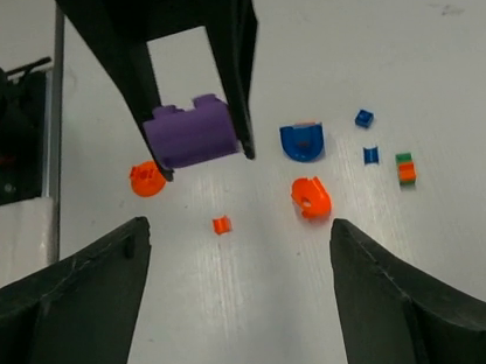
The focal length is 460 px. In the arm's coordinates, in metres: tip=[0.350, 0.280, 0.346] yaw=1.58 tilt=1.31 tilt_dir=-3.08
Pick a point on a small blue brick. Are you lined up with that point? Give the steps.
Small blue brick: pixel (363, 120)
Where the gripper would land if lowered straight down: (326, 329)
Offset right in the image ≈ 0.056 m
Offset up in the image ≈ 0.220 m
Image right, in the arm's axes = (cos(yaw), sin(yaw)) = (cos(1.58), sin(1.58)) = (-0.009, 1.000)
Image up, in the arm's axes = (-sin(yaw), cos(yaw)) = (-1.000, -0.009)
Move = offset right · image right + offset up · image up = 0.056 · (-0.009, 1.000) + 0.220 · (-1.000, -0.009) = (-0.221, 0.054) m
New position = tip + move = (0.350, 0.280) + (-0.221, 0.054) = (0.129, 0.334) m
Length of the move = √((-0.221)² + 0.054²) = 0.228 m
Lined up (within 0.02 m)? 0.228 ≥ 0.02, so no
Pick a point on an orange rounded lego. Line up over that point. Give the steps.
Orange rounded lego: pixel (147, 182)
Where the gripper would land if lowered straight down: (326, 329)
Offset right in the image ≈ -0.202 m
Offset up in the image ≈ 0.171 m
Image right, in the arm's axes = (cos(yaw), sin(yaw)) = (cos(1.58), sin(1.58)) = (-0.009, 1.000)
Image up, in the arm's axes = (-sin(yaw), cos(yaw)) = (-1.000, -0.009)
Move = offset right · image right + offset up · image up = -0.202 · (-0.009, 1.000) + 0.171 · (-1.000, -0.009) = (-0.169, -0.204) m
New position = tip + move = (0.350, 0.280) + (-0.169, -0.204) = (0.181, 0.076) m
Length of the move = √((-0.169)² + (-0.204)²) = 0.265 m
Lined up to begin with (within 0.02 m)? 0.265 ≥ 0.02, so no
